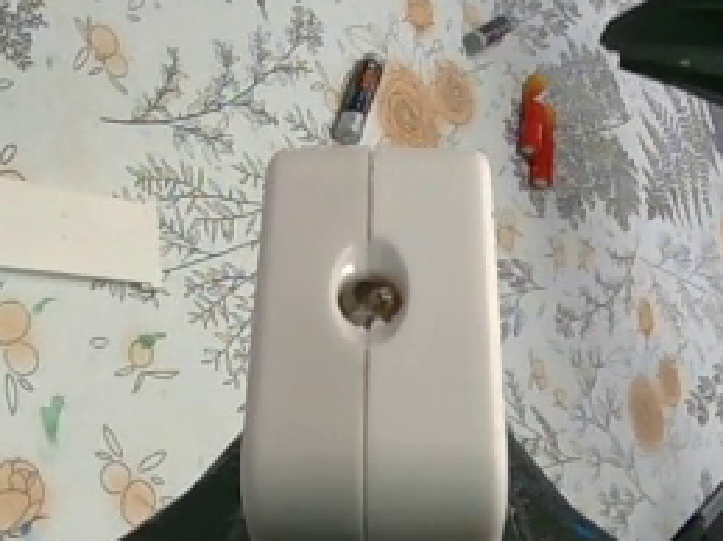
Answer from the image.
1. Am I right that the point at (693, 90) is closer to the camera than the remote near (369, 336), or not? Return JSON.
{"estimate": false}
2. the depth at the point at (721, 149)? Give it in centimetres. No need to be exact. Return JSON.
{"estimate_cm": 79}
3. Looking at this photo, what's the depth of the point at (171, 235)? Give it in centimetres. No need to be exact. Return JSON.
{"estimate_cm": 33}
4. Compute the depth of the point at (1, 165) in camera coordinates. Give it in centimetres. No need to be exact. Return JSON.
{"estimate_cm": 29}
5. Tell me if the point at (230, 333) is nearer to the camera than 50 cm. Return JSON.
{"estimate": true}
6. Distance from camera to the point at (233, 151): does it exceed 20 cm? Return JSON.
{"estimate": true}
